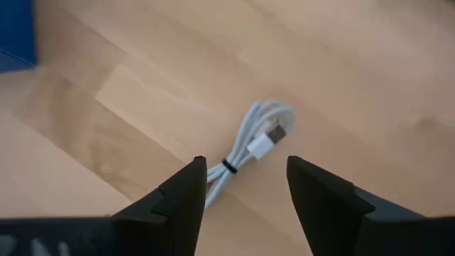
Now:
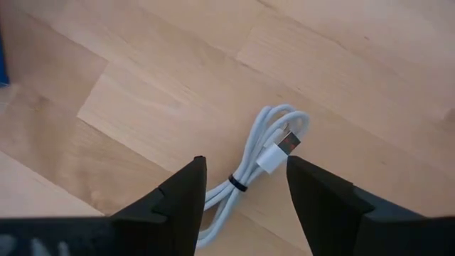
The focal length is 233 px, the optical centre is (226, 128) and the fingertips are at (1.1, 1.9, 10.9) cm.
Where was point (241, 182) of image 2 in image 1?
[232, 166]
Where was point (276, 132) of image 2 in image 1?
[266, 124]
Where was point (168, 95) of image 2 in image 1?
[176, 86]
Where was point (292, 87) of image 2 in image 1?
[282, 84]
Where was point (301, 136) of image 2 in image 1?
[289, 129]
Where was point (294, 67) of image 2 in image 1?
[286, 67]
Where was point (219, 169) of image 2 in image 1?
[214, 153]
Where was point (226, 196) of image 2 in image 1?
[219, 176]
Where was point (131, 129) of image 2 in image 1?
[141, 113]
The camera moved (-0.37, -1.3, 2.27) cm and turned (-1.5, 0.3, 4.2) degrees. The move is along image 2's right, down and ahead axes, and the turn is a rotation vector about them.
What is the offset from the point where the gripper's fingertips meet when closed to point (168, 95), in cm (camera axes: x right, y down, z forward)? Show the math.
Match in image 1: (176, 86)
Lens distortion: small
With the camera's turn undone = (176, 86) rotated by (1.5, -0.3, -4.2) degrees = (171, 83)
Shift in y = 83 − 95 = -12 px
Pixels from centre = 83 − 128 = -45 px
Depth = (focal length × move down − pixels from centre × move ahead) ÷ shift = (233 × (-1.3) − (-45) × 2.27) ÷ (-12) = (-302.9 − (-102.15)) ÷ (-12) = -200.75 ÷ (-12) = 16.7 cm
Right of the camera = (x − centre x) × depth ÷ focal length = (168 − 226) × 16.7 ÷ 233 = -4.2 cm
Down from the camera = (y − centre y) × depth ÷ focal length = (95 − 128) × 16.7 ÷ 233 = -2.4 cm
Offset = (right, down, depth) − fingertips = (-4.2, -2.4, 16.7) − (1.1, 1.9, 10.9) = (-5.3, -4.3, 5.8) cm
Between the fingers? no
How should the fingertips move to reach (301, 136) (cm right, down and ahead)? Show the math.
Match in image 1: (289, 129)
Lens distortion: small
With the camera's turn undone = (289, 129) rotated by (1.5, -0.3, -4.2) degrees = (287, 118)
Shift in y = 118 − 136 = -18 px
Pixels from centre = 118 − 128 = -10 px
Depth = (focal length × move down − pixels from centre × move ahead) ÷ shift = (233 × (-1.3) − (-10) × 2.27) ÷ (-18) = (-302.9 − (-22.7)) ÷ (-18) = -280.2 ÷ (-18) = 15.6 cm
Right of the camera = (x − centre x) × depth ÷ focal length = (301 − 226) × 15.6 ÷ 233 = 5.0 cm
Down from the camera = (y − centre y) × depth ÷ focal length = (136 − 128) × 15.6 ÷ 233 = 0.5 cm
Offset = (right, down, depth) − fingertips = (5.0, 0.5, 15.6) − (1.1, 1.9, 10.9) = (3.9, -1.4, 4.7) cm
Between the fingers? no
